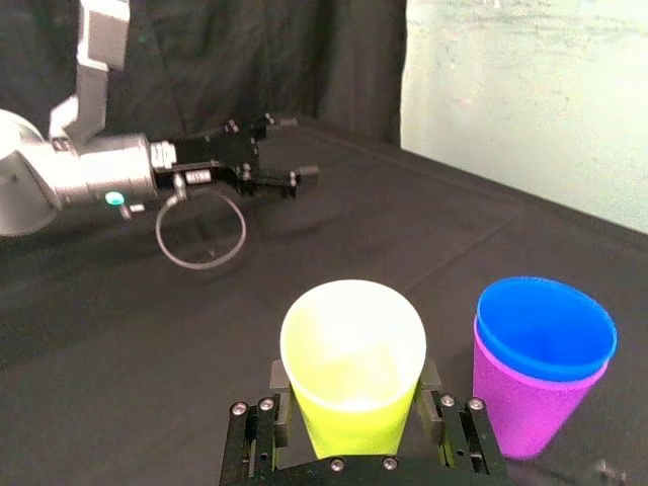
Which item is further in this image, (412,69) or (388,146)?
(412,69)

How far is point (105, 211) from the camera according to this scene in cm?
53.2

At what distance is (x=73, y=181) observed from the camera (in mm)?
329

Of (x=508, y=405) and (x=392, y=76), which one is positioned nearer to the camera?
(x=508, y=405)

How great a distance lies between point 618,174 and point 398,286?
509 mm

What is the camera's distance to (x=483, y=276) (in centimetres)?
37.3

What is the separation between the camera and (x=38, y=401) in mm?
290

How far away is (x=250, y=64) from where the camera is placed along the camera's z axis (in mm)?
770

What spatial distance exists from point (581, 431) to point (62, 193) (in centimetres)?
42.1

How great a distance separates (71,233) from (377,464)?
1.656 feet

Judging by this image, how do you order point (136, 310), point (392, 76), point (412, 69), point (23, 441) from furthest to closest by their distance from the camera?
point (412, 69) > point (392, 76) > point (136, 310) > point (23, 441)

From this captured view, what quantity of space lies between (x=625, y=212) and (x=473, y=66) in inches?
15.10

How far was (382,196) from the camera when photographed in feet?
1.696

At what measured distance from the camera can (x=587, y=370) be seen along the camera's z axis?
0.583 ft

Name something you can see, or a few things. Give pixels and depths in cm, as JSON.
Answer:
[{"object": "purple cup", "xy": [521, 404], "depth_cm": 19.7}]

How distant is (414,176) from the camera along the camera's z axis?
21.98 inches

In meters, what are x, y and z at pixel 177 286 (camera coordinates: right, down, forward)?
(-0.148, 0.036, 0.391)

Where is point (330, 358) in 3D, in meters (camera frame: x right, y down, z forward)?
(0.001, 0.051, 0.187)
